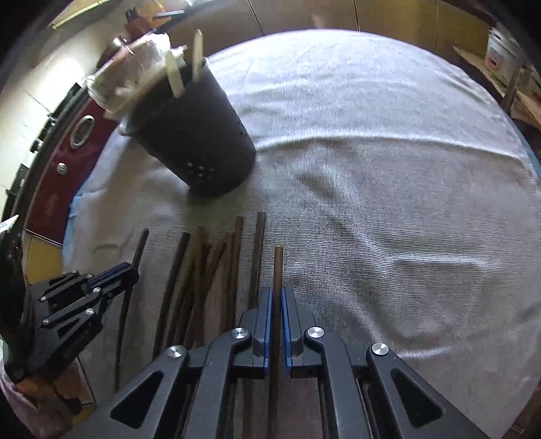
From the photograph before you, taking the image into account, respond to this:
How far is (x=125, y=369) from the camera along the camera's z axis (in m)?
0.159

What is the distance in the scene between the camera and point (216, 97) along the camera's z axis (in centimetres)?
11.1

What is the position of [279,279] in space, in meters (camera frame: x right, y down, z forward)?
(0.003, 0.025, 0.126)

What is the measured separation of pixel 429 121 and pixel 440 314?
18.6cm

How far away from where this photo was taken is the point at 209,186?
6.60 inches

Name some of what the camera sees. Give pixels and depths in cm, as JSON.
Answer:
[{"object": "brown chopstick", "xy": [277, 270], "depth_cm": 13.1}]

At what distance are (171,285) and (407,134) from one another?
0.855ft

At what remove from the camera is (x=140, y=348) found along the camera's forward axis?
0.161 m

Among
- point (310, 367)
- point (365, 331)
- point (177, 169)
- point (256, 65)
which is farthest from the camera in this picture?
point (256, 65)

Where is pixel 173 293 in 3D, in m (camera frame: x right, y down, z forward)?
(-0.091, 0.050, 0.167)

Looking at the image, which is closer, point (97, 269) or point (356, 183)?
point (356, 183)

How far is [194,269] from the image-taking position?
0.165 meters

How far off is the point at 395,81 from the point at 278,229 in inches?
9.69

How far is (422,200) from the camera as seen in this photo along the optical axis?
129 millimetres

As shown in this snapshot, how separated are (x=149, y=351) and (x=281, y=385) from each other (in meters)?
0.134

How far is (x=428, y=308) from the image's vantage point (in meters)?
0.107

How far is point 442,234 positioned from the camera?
0.117m

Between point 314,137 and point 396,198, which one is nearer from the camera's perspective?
point 396,198
